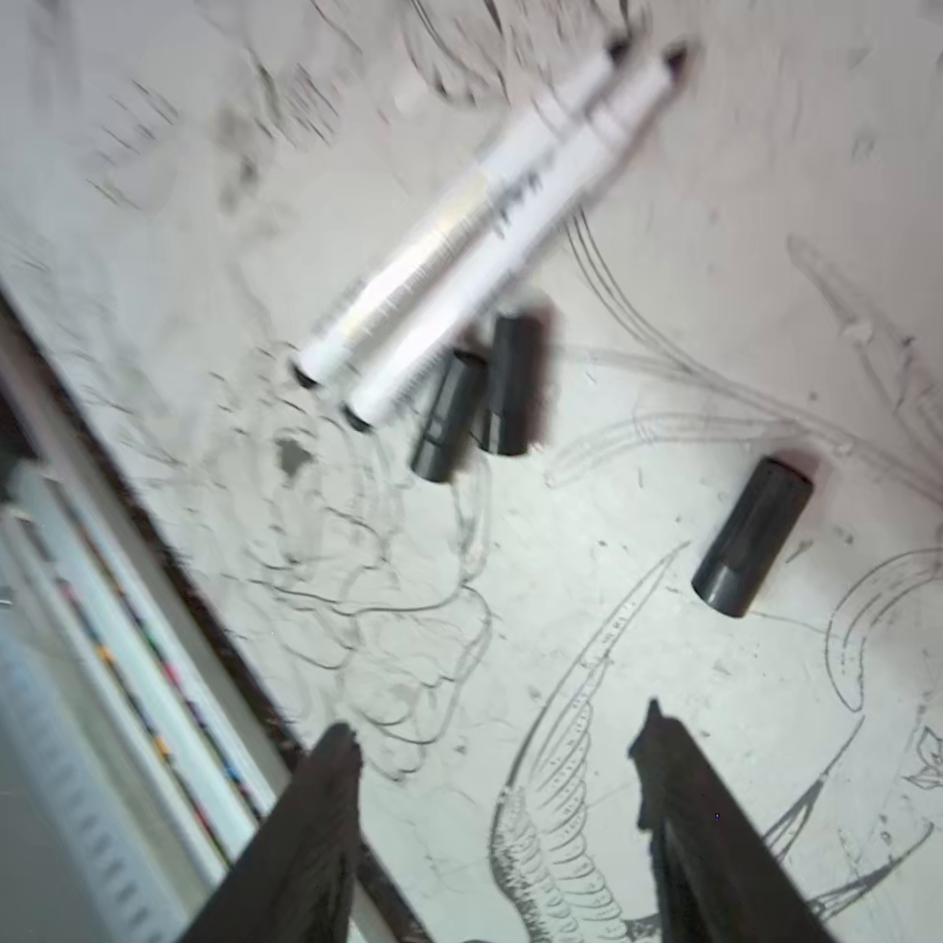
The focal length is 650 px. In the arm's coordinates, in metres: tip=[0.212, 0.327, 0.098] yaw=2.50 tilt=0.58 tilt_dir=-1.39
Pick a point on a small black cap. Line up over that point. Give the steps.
Small black cap: pixel (505, 429)
Where the gripper would land: (629, 570)
Offset right in the picture ≈ -0.030 m
Offset up in the picture ≈ 0.035 m
Picture right, in the arm's axes = (cos(yaw), sin(yaw)) = (cos(2.50), sin(2.50)) = (-0.801, 0.598)
Picture up, in the arm's axes = (-sin(yaw), cos(yaw)) = (-0.598, -0.801)
Move = offset right · picture right + offset up · picture up = -0.030 · (-0.801, 0.598) + 0.035 · (-0.598, -0.801) = (0.003, -0.046) m
Target = tip + move = (0.212, 0.327) + (0.003, -0.046) = (0.215, 0.281) m
Length of the move = √(0.003² + (-0.046)²) = 0.046 m
Lined up to begin with (within 0.02 m)? 0.046 ≥ 0.02, so no
